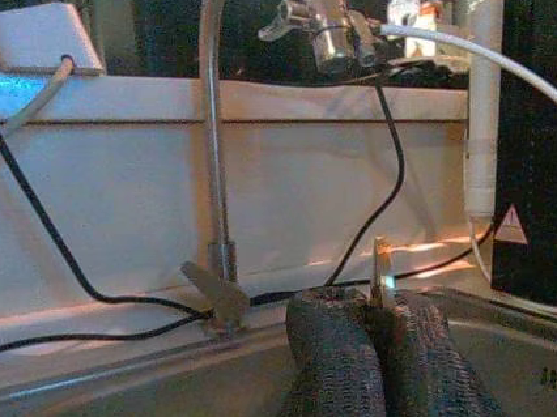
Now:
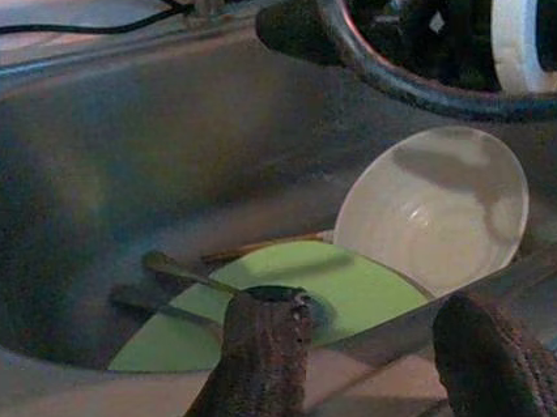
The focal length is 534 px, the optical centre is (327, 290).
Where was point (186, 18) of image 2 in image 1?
[204, 326]
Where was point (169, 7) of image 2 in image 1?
[189, 314]
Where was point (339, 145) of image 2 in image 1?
out of view
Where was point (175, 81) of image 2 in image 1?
[189, 389]
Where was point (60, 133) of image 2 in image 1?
out of view
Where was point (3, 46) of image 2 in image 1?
[36, 352]
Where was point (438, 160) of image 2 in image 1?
out of view
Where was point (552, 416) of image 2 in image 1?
on the gripper
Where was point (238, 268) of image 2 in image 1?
out of view
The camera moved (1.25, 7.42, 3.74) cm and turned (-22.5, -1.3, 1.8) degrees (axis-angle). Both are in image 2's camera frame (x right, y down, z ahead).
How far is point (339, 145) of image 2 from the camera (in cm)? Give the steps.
Match in image 1: out of view, so can't triangulate
Estimated depth ≈ 54.2 cm
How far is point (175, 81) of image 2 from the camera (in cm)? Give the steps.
Match in image 1: (189, 389)
Lens distortion: small
Without the rotation = (189, 389) rotated by (22.5, 1.3, -1.8) degrees = (201, 181)
Shift in y = 181 − 81 = 100 px
Pixels from centre = 181 − 290 = -109 px
Depth = (focal length × move down − pixels from centre × move ahead) ÷ shift = (534 × 7.42 − (-109) × 3.74) ÷ 100 = (3962.28 − (-407.66)) ÷ 100 = 4369.94 ÷ 100 = 43.7 cm
